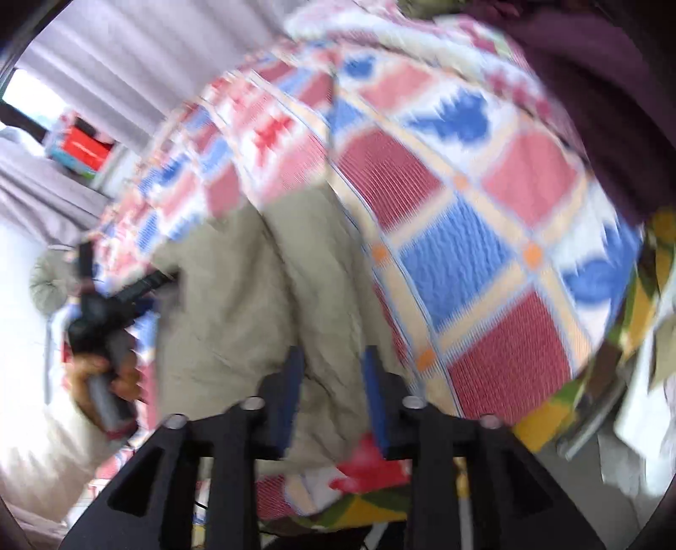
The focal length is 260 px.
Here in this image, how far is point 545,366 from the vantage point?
138 mm

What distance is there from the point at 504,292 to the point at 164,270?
0.31 m

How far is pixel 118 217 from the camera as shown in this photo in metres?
0.74

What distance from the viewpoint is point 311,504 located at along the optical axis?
0.17 metres

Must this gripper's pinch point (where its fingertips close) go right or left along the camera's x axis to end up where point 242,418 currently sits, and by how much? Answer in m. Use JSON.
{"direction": "left", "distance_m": 0.029}

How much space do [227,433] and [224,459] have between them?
0.035 feet

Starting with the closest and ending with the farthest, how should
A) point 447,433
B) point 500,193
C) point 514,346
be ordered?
point 447,433 → point 514,346 → point 500,193

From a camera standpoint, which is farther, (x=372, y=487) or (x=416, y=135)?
(x=416, y=135)

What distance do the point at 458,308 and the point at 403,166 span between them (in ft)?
0.58

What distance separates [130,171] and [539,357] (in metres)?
1.56

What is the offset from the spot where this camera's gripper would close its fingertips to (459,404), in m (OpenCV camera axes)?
(0.094, 0.048, 0.033)

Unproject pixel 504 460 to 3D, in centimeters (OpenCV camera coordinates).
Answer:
(4.9, 4.8, 4.9)

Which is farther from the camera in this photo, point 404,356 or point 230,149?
point 230,149

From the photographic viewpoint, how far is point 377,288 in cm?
25.0

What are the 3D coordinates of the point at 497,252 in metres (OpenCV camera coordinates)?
(0.142, -0.031, 0.189)

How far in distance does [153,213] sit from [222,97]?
43.8 centimetres

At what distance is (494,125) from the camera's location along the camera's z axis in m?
0.23

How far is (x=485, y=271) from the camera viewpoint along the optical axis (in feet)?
0.62

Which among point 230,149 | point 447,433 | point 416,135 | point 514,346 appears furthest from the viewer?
point 230,149

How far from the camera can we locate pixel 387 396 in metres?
0.09

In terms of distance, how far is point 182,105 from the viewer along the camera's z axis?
74.7 cm

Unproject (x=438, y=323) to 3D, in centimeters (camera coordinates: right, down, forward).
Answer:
(8.8, 2.8, 20.0)

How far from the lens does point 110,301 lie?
180 millimetres

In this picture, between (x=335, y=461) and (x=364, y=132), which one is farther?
(x=364, y=132)

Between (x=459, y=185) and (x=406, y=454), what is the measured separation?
261 mm

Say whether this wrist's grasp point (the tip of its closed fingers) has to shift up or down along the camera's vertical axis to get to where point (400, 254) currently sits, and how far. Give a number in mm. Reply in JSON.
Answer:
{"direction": "up", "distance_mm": 71}

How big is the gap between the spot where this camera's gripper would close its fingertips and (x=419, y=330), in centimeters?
10.9
